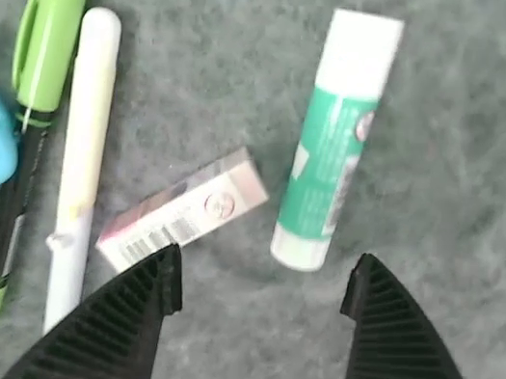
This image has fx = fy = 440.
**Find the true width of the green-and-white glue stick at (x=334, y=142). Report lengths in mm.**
21mm

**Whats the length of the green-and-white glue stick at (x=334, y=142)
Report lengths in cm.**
8.7cm

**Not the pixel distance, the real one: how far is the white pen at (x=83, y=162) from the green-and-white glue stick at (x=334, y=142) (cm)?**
8.4cm

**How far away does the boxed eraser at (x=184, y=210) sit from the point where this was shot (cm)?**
15.3cm

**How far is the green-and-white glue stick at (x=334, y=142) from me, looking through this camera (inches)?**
5.6in

